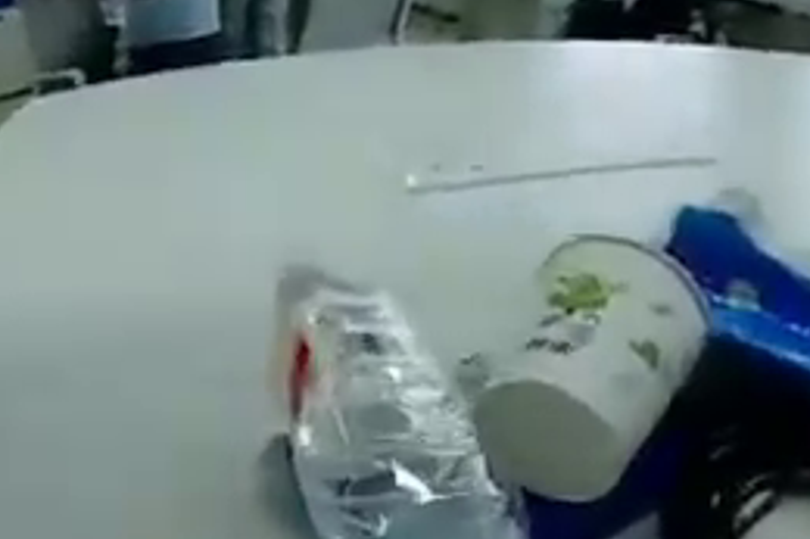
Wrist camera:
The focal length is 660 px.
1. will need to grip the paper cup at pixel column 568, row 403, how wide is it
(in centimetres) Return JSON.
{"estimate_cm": 5.2}
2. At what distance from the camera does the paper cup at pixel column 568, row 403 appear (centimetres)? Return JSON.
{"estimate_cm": 19.3}
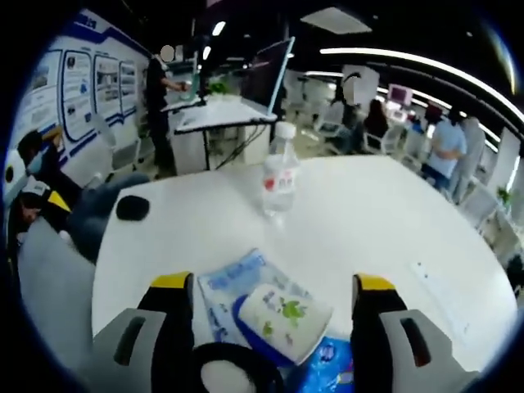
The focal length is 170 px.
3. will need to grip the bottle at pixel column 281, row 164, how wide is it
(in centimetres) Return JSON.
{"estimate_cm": 5.7}
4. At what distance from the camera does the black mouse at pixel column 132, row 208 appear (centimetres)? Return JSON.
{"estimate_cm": 28.6}
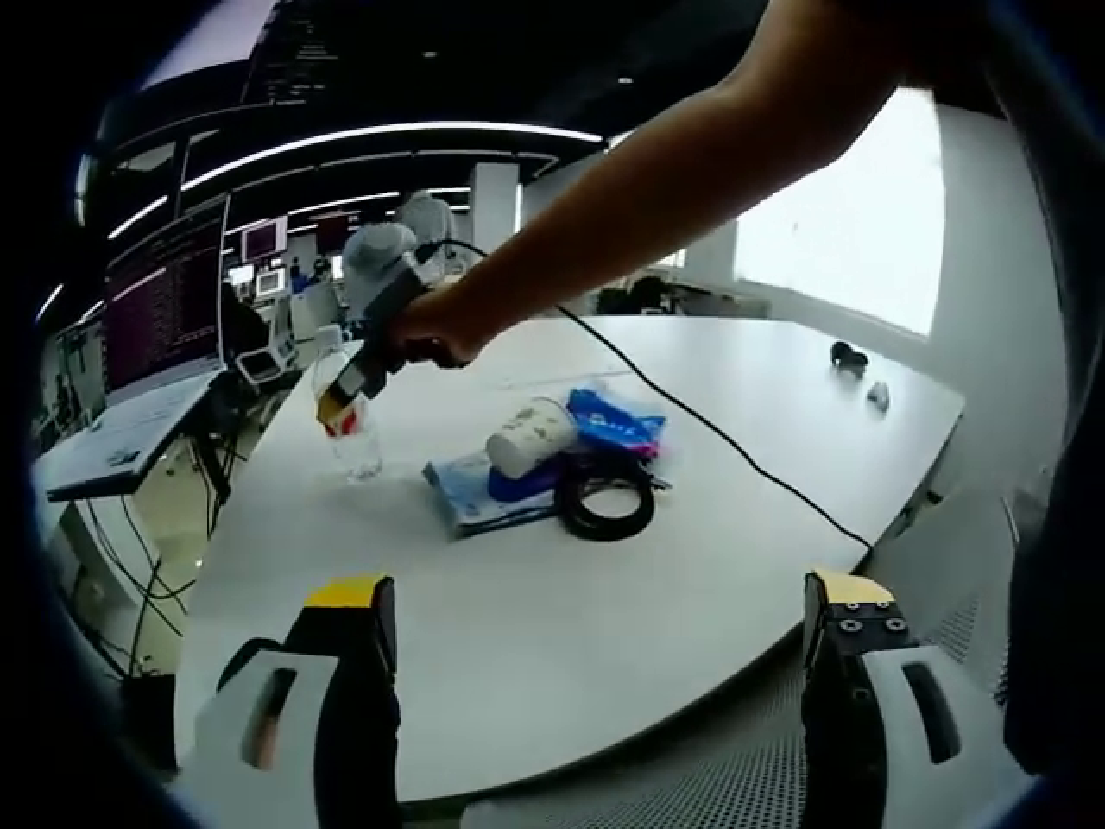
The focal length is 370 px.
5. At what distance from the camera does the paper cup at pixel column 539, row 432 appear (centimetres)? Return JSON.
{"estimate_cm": 37.3}
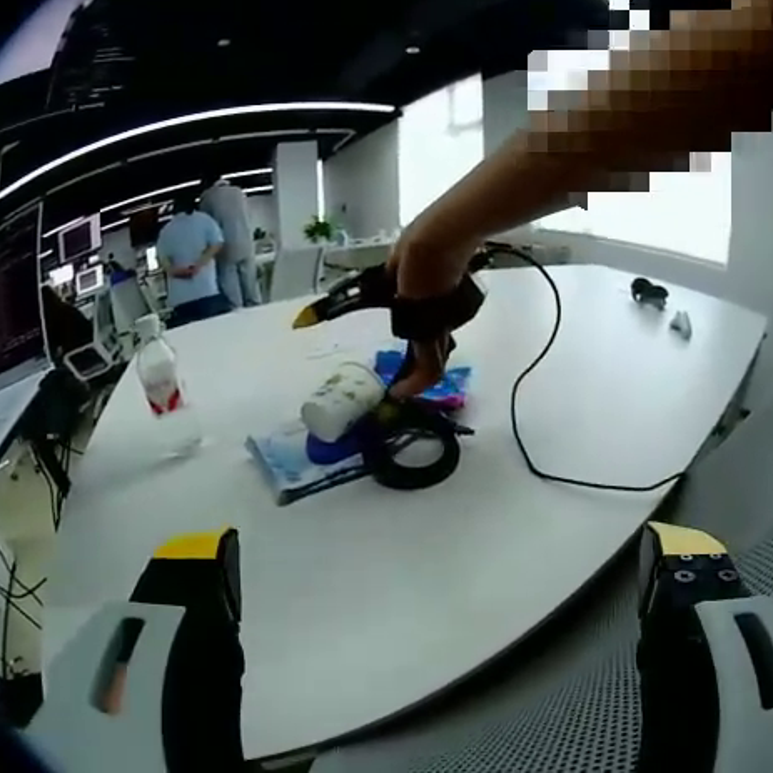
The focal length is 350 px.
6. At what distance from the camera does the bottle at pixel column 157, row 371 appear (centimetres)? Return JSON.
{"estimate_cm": 32.2}
